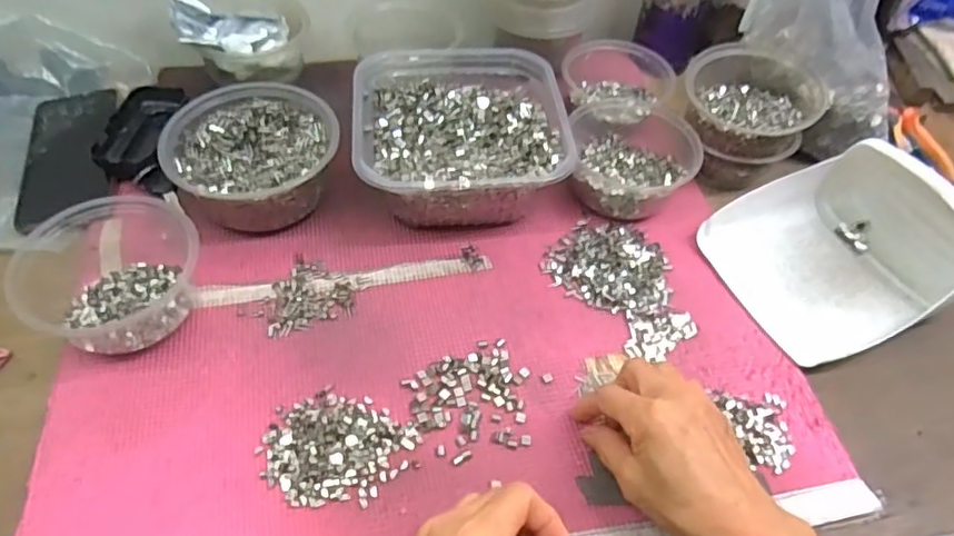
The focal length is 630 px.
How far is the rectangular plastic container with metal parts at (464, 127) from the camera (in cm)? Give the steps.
Opposite edges: (351, 139), (574, 139)
Physical span ≈ 19.5 cm
Apparent span = 574 - 351 = 223 px
Distance from the camera = focal length * physical span / apparent span = 630 * 19.5 / 223 = 55.1 cm
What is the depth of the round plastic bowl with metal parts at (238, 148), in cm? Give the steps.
Opposite edges: (157, 147), (339, 147)
Physical span ≈ 15.3 cm
Apparent span = 339 - 157 = 182 px
Distance from the camera = focal length * physical span / apparent span = 630 * 15.3 / 182 = 53.0 cm
